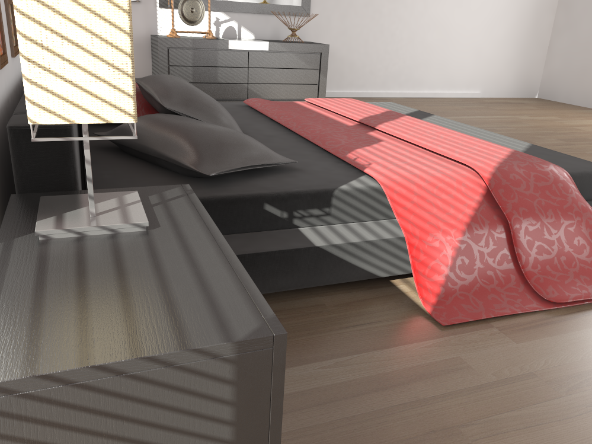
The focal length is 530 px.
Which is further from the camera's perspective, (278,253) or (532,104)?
(532,104)

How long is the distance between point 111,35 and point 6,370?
22.1 inches

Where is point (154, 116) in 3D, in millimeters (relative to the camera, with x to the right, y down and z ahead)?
(-525, -392, 1954)

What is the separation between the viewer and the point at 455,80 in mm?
6698

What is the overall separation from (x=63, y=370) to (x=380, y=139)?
1.98 m

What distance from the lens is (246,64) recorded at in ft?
16.7

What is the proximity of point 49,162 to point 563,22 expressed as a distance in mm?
7303

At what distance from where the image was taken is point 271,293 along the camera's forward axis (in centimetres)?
169

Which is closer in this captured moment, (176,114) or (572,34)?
(176,114)

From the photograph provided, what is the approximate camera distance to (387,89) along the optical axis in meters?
6.38

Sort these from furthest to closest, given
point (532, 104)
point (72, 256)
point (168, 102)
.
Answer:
point (532, 104), point (168, 102), point (72, 256)

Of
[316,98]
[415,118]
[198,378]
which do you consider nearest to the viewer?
[198,378]

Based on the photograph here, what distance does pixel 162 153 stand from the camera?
5.78ft

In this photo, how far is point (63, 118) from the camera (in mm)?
907

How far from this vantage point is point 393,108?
11.4 feet

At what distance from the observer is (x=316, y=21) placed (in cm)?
576

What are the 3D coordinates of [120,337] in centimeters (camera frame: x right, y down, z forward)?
(-23, 15, 69)

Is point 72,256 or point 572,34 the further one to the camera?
point 572,34

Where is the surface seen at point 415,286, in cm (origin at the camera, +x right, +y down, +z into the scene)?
(38, 20, 165)

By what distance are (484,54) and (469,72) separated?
0.30 m

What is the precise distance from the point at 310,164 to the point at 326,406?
3.39 ft

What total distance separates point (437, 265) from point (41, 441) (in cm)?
130

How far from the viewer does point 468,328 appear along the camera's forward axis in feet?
5.11
